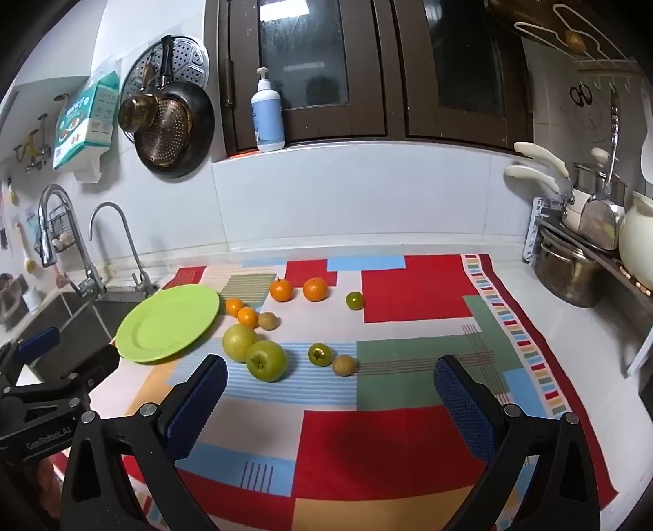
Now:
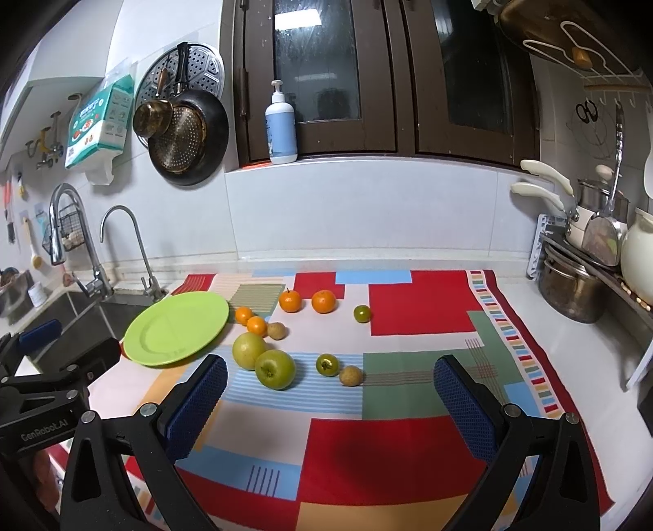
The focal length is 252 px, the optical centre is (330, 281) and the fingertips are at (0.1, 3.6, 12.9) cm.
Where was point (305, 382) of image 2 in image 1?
[297, 373]
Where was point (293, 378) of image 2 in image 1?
[285, 369]
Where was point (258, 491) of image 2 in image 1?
[253, 487]
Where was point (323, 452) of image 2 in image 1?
[317, 445]
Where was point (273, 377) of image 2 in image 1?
[264, 369]
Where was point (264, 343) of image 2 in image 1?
[254, 334]
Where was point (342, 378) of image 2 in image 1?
[335, 368]
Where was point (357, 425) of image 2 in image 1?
[352, 416]
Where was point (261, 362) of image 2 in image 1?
[252, 354]
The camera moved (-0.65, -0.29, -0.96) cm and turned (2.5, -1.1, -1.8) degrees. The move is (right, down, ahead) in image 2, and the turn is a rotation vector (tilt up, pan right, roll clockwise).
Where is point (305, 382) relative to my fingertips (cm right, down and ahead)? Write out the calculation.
In image 1: (297, 373)
Lens distortion: small
With the camera's turn undone = (297, 373) rotated by (-2.5, 1.1, 1.8) degrees = (298, 384)
Parallax in x = 298 - 305 = -7 px, too small to triangulate
Depth by eye: about 29.9 cm
Right of the camera: about -3.1 cm
Down from the camera: about 12.8 cm
Offset = (right, down, depth) - fingertips = (-3.1, 12.8, 29.9) - (0.1, 3.6, 12.9) = (-3.2, 9.2, 17.0) cm
Would the fingertips close on that exact spot? no
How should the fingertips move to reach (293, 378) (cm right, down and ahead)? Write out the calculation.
In image 1: (285, 369)
Lens distortion: small
With the camera's turn undone = (285, 369) rotated by (-2.5, 1.1, 1.8) degrees = (286, 380)
Parallax in x = 286 - 293 = -7 px, too small to triangulate
Depth by eye: about 28.5 cm
Right of the camera: about -4.4 cm
Down from the camera: about 11.7 cm
Offset = (right, down, depth) - fingertips = (-4.4, 11.7, 28.5) - (0.1, 3.6, 12.9) = (-4.5, 8.1, 15.6) cm
Would the fingertips close on that exact spot? no
